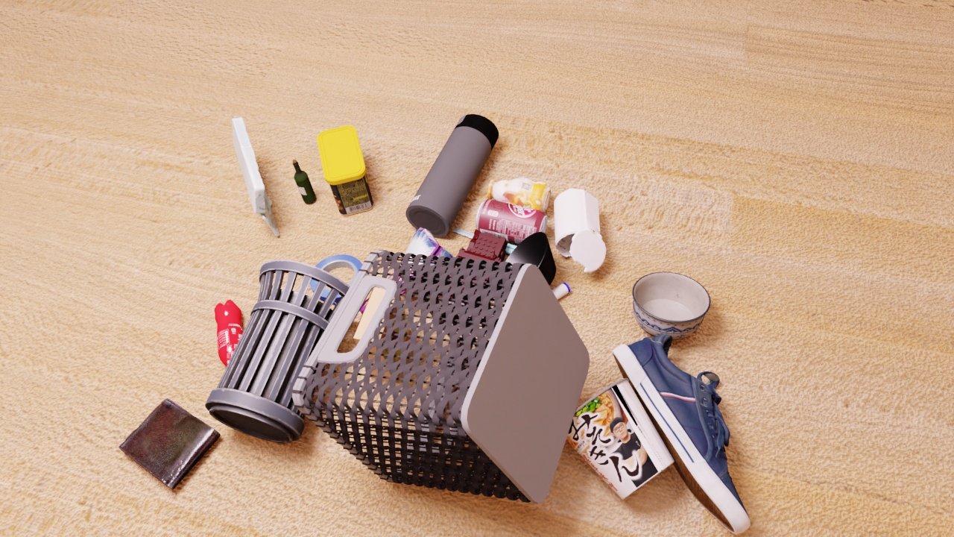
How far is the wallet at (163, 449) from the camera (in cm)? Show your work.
Edges: (192, 415), (145, 469)
Physical size ≈ 10.7 cm
Apparent size = √((192 - 145)² + (469 - 415)²) = 72 px
Focal length ≈ 680 px
Depth = focal length × physical size / apparent size = 680 × 10.7 / 72 = 101.1 cm
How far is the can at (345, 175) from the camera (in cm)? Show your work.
Edges: (335, 127), (355, 213)
Physical size ≈ 16.1 cm
Apparent size = √((355 - 335)² + (213 - 127)²) = 88 px
Depth = focal length × physical size / apparent size = 680 × 16.1 / 88 = 124.4 cm
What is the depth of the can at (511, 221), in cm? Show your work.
Edges: (477, 214), (546, 230)
Physical size ≈ 12.2 cm
Apparent size = √((546 - 477)² + (230 - 214)²) = 71 px
Depth = focal length × physical size / apparent size = 680 × 12.2 / 71 = 116.8 cm
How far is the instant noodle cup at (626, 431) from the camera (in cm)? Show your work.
Edges: (589, 399), (645, 483)
Physical size ≈ 13.7 cm
Apparent size = √((645 - 589)² + (483 - 399)²) = 101 px
Depth = focal length × physical size / apparent size = 680 × 13.7 / 101 = 92.2 cm
